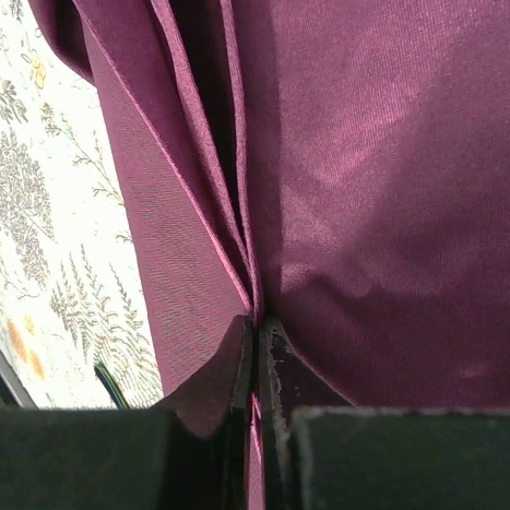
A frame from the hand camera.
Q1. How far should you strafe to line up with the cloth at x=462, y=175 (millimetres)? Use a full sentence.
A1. For the fingers to line up with the cloth at x=462, y=175, the hand should shift 41 mm to the right.

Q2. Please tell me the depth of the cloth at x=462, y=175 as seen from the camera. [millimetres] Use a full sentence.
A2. The cloth at x=462, y=175 sits 94 mm from the camera.

